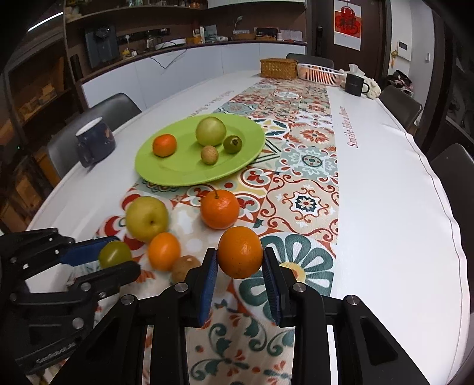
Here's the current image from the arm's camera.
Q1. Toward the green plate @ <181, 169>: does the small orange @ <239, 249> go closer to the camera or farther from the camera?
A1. Farther.

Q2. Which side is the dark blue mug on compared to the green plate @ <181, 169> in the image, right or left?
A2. Left.

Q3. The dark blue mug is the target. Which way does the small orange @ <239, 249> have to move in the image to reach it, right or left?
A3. Left.

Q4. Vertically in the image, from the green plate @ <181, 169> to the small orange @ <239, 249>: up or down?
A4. Down.

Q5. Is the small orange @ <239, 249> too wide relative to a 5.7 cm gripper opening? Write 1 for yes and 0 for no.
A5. 0

